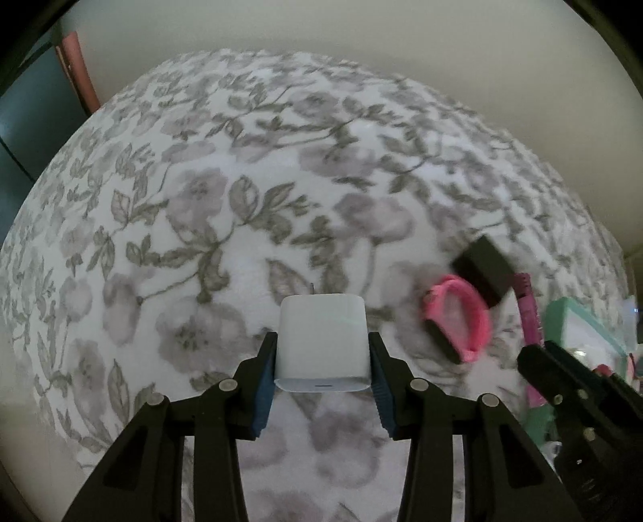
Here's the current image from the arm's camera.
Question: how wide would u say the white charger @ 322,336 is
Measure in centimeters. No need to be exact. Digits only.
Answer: 4

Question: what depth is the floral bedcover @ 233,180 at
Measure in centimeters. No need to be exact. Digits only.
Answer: 20

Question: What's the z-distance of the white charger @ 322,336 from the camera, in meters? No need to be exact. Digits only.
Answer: 0.11

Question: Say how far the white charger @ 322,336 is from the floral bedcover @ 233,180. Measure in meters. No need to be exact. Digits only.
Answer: 0.17

